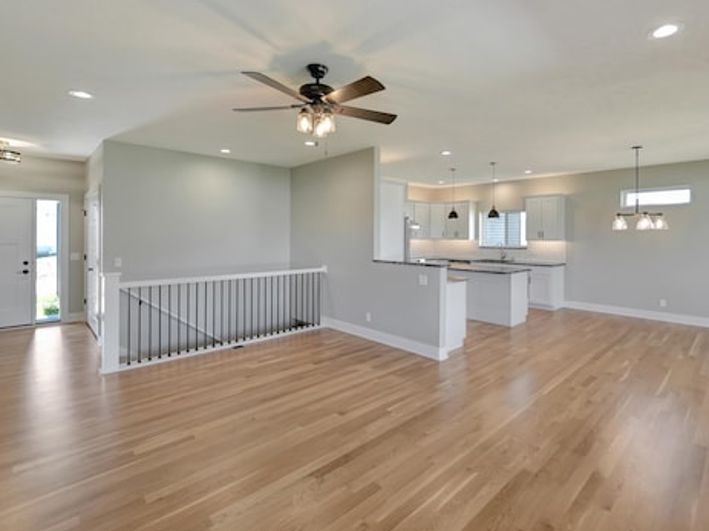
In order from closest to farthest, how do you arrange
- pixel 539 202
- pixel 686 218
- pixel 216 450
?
pixel 216 450 → pixel 686 218 → pixel 539 202

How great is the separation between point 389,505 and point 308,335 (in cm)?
381

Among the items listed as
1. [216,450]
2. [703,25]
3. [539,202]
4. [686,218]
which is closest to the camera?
[703,25]

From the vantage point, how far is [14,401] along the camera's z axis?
3816 millimetres

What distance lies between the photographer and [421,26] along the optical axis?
224 centimetres

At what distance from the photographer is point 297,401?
3.62m

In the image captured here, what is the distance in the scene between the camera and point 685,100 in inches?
127

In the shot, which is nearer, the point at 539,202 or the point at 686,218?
the point at 686,218

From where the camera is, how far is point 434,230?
32.9 feet

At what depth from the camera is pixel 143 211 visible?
5.86 m

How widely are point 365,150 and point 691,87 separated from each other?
3.73 meters

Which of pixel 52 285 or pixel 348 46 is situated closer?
pixel 348 46

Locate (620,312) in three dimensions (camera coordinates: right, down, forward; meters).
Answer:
(5.02, 0.88, 6.96)

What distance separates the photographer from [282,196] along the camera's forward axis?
722cm

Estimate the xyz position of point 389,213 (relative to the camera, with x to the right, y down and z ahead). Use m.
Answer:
(0.64, -0.92, 6.68)

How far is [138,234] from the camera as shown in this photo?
19.2 feet

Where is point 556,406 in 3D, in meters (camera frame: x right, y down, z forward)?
(1.78, 1.22, 3.35)

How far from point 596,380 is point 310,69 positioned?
399 cm

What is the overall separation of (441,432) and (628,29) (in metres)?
2.98

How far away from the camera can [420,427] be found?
3.08 m

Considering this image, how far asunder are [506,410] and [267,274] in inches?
143

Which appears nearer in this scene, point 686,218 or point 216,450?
point 216,450

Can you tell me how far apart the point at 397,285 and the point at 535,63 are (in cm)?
321
